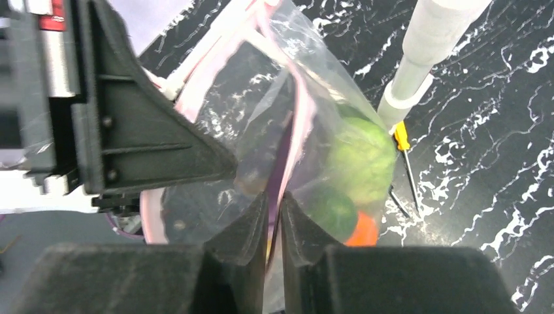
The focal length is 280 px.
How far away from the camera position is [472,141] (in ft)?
1.394

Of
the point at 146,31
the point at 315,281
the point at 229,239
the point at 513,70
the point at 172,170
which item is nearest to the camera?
the point at 315,281

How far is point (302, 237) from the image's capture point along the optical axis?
0.085 metres

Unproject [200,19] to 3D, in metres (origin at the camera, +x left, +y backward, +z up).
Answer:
(0.160, -0.589, 0.294)

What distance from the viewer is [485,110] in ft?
1.405

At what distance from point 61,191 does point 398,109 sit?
11.31 inches

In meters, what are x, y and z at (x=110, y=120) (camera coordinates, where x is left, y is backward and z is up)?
(0.091, -0.153, 0.022)

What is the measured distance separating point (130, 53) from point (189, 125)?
0.049m

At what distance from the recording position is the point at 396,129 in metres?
0.439

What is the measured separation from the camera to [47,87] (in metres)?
0.126

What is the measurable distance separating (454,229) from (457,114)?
0.175 m

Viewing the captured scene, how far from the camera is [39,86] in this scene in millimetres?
123

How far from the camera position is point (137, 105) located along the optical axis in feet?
0.514

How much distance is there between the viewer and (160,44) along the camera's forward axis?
1.977 ft

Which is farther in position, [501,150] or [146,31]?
[146,31]

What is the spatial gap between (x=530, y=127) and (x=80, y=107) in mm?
541

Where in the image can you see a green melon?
(362, 160)

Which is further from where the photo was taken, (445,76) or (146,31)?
(146,31)
